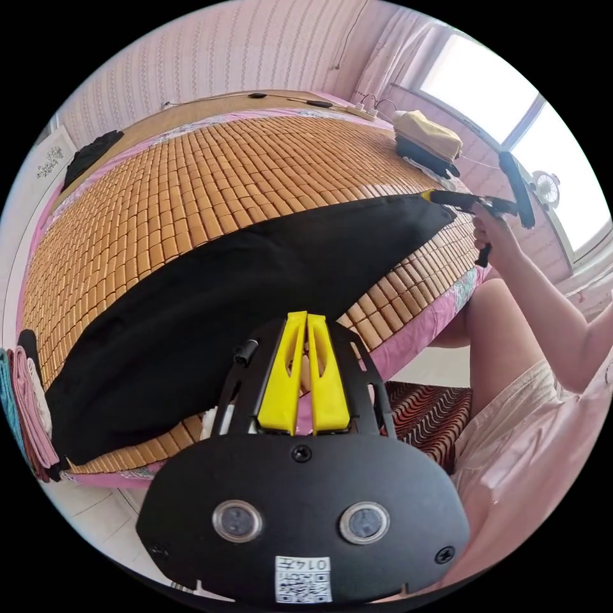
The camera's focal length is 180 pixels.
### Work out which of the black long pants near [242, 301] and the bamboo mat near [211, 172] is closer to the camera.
the black long pants

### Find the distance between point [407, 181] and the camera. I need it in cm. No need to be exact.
42 cm

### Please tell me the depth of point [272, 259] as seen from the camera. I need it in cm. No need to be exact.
24 cm

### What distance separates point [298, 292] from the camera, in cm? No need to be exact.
23 cm

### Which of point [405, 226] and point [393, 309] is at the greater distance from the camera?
point [405, 226]

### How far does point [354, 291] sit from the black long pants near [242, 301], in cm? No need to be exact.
16 cm

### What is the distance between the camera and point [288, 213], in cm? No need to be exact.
28 cm

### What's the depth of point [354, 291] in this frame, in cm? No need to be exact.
25 cm

